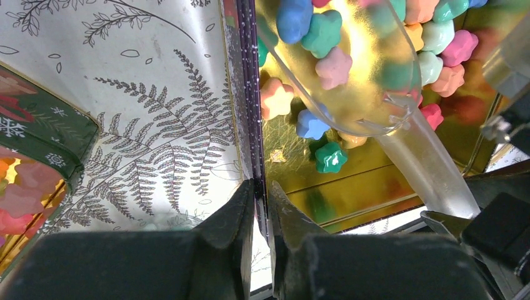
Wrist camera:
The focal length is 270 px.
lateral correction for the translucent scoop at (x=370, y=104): Right
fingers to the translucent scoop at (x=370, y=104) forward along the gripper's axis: 3.5 centimetres
